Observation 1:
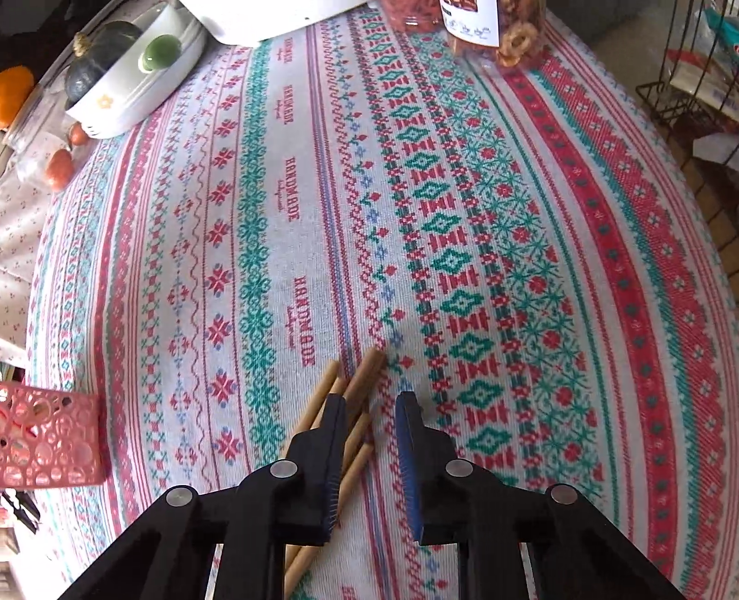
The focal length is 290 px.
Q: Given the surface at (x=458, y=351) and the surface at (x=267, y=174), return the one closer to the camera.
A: The surface at (x=458, y=351)
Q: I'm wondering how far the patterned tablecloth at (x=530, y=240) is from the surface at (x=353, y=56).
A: 0.174 metres
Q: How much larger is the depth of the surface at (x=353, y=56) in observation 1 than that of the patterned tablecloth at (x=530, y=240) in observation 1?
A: 0.056 metres
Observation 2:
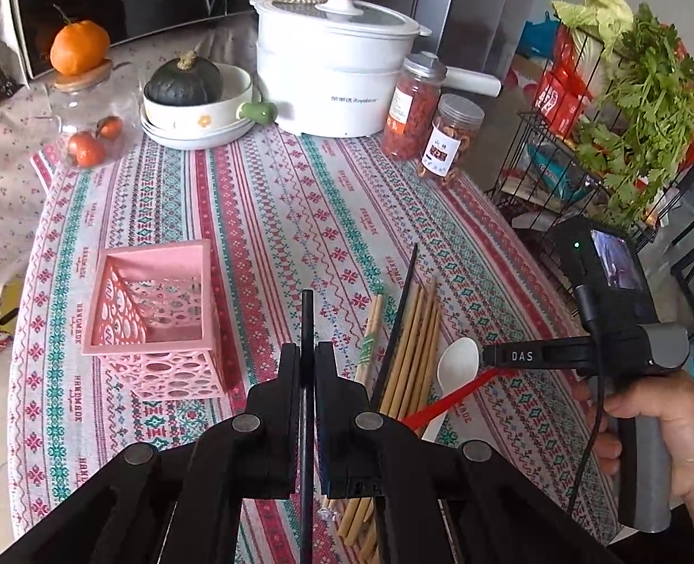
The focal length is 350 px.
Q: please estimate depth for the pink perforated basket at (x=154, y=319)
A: 0.259 metres
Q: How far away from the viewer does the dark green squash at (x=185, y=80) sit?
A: 0.349 metres
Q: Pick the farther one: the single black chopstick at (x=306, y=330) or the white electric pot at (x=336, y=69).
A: The white electric pot
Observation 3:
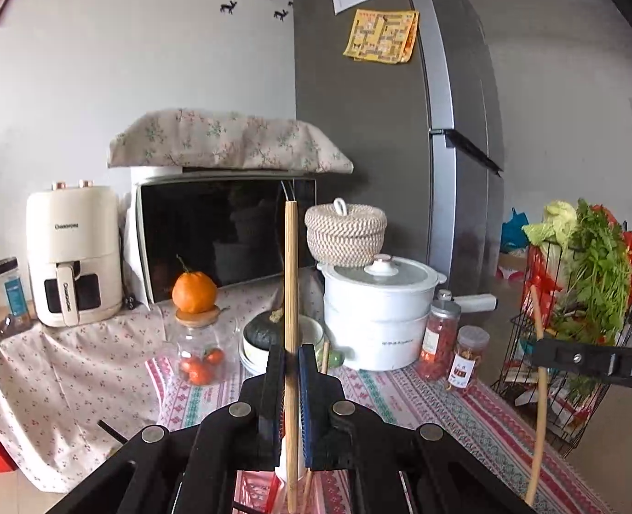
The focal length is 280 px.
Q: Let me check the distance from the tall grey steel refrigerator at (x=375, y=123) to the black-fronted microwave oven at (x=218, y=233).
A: 0.577 metres
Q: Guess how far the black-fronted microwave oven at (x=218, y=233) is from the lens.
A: 0.598 metres
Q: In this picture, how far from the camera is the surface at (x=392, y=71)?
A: 0.704 metres
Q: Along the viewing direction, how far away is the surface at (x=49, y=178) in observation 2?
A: 0.411 metres
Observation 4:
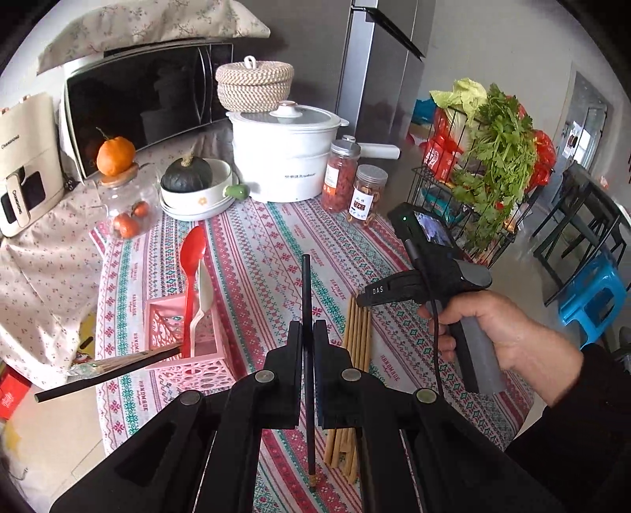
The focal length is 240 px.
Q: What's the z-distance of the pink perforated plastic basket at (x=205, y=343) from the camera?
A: 0.282 metres
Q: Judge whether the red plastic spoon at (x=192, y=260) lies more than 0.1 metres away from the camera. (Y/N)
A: Y
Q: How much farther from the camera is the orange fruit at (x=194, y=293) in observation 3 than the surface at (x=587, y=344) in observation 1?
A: 0.335 metres
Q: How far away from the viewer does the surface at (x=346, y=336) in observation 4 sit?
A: 0.318 metres
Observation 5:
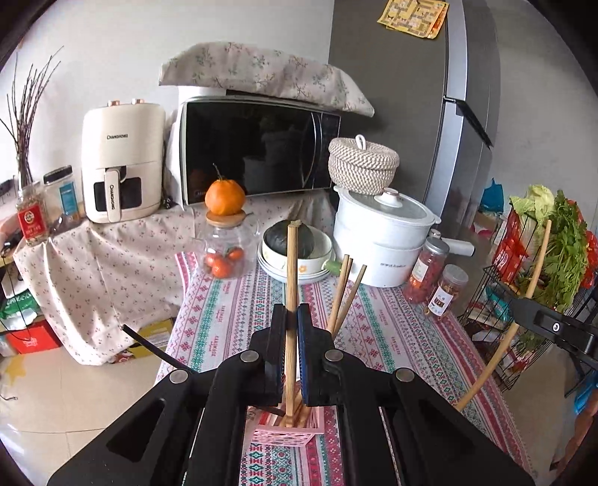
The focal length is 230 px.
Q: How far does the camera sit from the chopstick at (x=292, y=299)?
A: 0.130 metres
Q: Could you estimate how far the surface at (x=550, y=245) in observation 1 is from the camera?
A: 0.126 metres
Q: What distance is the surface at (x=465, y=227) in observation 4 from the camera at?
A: 0.498 metres
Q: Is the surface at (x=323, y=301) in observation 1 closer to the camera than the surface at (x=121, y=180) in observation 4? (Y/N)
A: Y
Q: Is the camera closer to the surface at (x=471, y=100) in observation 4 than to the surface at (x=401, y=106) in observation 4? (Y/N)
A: Y
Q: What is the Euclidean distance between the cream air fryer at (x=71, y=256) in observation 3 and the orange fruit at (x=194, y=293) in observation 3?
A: 0.292 metres
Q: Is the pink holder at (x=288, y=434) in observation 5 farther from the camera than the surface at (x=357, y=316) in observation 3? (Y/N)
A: N
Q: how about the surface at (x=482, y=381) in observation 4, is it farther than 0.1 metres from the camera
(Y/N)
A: Y
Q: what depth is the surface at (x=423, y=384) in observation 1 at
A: 0.130 metres
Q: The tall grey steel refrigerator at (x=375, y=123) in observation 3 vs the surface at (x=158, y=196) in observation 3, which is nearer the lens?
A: The surface at (x=158, y=196) in observation 3
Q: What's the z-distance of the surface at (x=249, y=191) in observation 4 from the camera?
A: 0.442 metres
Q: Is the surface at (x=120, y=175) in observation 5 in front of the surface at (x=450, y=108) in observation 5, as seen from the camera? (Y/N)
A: Y
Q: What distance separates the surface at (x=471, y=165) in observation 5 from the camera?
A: 0.654 metres
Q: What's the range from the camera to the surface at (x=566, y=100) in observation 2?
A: 0.414 metres
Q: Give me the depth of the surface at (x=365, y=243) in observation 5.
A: 0.460 metres
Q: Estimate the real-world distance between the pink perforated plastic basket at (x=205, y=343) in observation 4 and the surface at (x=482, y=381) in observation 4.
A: 0.321 metres
